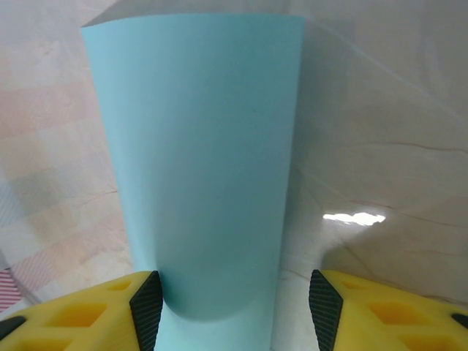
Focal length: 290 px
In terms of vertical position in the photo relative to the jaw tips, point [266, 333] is further down.
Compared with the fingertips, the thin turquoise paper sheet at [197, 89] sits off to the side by 9 mm left.
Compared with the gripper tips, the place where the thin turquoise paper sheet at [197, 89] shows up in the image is higher.
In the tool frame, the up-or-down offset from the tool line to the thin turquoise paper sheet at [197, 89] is 61 mm up.
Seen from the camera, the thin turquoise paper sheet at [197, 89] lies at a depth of 65 mm.
